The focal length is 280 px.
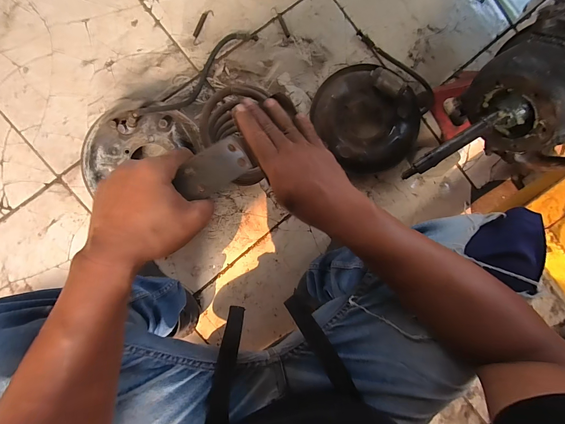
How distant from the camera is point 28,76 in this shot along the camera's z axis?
0.63 meters

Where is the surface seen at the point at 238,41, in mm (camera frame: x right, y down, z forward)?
(-108, -416, 679)

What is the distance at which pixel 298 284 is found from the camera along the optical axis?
0.70 m

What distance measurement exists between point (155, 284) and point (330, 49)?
69.3 centimetres

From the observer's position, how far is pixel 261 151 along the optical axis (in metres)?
0.29

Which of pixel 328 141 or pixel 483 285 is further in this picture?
pixel 328 141

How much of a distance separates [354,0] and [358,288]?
74.8 cm

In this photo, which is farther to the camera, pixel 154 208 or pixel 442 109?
pixel 442 109

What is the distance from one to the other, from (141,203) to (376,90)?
641 millimetres

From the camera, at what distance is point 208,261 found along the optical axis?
673 mm

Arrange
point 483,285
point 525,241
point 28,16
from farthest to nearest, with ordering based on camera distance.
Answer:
point 28,16
point 525,241
point 483,285

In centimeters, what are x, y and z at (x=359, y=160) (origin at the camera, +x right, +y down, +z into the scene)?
(18.9, -12.5, 68.6)

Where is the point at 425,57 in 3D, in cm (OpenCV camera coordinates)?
(39.0, -42.2, 76.5)

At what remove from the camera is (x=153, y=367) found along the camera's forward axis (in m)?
0.30

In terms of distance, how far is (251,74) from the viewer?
69.1 cm

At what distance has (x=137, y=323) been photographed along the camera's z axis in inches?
17.88

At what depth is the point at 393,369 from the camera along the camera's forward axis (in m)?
0.33

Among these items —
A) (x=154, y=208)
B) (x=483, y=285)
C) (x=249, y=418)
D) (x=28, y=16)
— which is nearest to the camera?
(x=154, y=208)

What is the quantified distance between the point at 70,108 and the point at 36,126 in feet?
0.27

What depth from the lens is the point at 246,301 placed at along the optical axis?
68.8cm

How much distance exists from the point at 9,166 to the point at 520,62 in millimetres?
974

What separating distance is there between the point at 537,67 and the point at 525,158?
168 millimetres

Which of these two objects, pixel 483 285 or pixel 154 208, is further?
pixel 483 285
